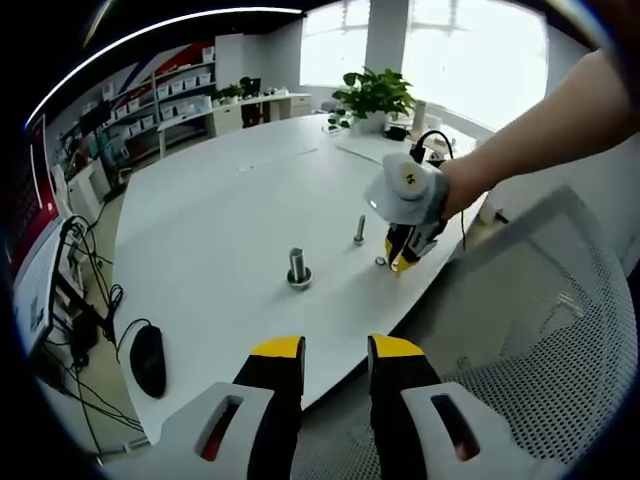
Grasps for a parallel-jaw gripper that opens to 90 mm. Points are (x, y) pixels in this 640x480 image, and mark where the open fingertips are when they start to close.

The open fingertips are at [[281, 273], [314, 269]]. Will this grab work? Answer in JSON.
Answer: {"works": true}

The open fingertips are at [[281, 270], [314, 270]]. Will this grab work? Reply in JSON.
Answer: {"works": true}

